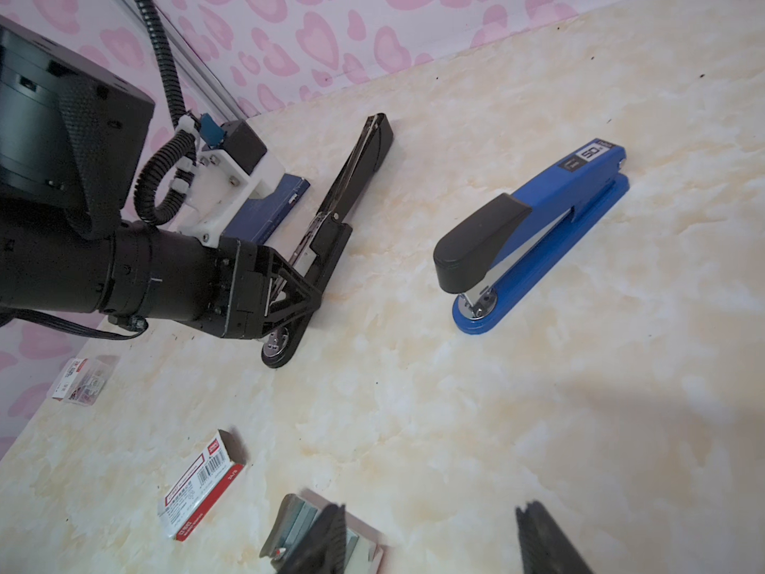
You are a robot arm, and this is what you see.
need distance the blue stapler at column 508, row 243 to the red-and-white box at column 214, row 469
Give it in centimeters.
Straight line: 27.5 centimetres.
Which is more close to camera, the blue stapler at column 508, row 243 or the red-and-white box?
The blue stapler, I think.
Estimate the actual length of the blue stapler at column 508, row 243. Give it in centimeters.
Looks like 14.1 centimetres.
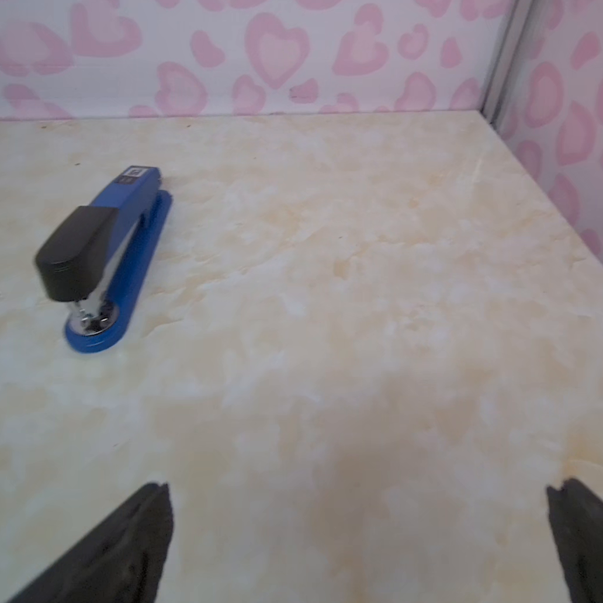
Estimate the actual length of the smaller blue stapler. Give it in centimeters.
Looks like 12.8 centimetres.
